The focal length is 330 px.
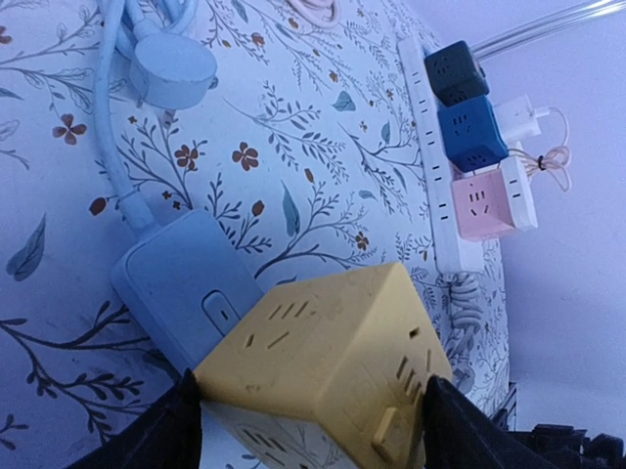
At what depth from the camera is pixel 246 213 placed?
0.17m

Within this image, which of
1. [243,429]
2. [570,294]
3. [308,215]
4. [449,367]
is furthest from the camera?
[570,294]

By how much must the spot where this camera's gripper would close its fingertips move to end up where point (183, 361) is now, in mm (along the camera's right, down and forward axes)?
(-45, -6, 12)

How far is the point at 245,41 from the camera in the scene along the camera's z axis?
19.2 cm

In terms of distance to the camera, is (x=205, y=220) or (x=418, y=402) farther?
(x=205, y=220)

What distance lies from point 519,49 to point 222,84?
73.7 cm

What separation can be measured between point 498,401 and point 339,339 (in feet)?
1.72

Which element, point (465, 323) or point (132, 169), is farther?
point (465, 323)

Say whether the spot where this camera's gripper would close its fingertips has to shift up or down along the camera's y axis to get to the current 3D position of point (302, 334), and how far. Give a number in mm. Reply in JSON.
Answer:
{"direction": "up", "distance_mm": 24}

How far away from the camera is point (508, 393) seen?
48.3 centimetres

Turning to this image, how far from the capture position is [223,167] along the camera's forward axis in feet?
0.54

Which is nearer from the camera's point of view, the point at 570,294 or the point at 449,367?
the point at 449,367

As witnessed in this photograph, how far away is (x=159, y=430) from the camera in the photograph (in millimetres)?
65

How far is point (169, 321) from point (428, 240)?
27.0 cm

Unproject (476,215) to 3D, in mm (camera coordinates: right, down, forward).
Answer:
(158, -14, 292)

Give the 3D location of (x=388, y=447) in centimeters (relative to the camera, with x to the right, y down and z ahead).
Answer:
(2.0, 5.6, 7.2)

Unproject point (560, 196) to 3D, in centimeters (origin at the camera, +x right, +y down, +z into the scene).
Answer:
(46.9, -6.3, 50.3)

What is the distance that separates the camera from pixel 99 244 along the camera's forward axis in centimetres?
11.4

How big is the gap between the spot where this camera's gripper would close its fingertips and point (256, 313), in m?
0.04

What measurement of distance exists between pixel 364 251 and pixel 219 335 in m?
0.14

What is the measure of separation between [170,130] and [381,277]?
0.390 ft

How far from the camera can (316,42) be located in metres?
0.25

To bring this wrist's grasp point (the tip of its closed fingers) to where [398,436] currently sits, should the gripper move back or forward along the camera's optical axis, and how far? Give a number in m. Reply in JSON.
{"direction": "back", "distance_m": 0.017}

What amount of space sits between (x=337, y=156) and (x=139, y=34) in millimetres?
155

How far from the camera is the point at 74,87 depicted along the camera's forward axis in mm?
112

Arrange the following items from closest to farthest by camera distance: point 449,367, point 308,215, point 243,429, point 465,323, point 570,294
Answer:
1. point 243,429
2. point 449,367
3. point 308,215
4. point 465,323
5. point 570,294

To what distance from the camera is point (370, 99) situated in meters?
0.29
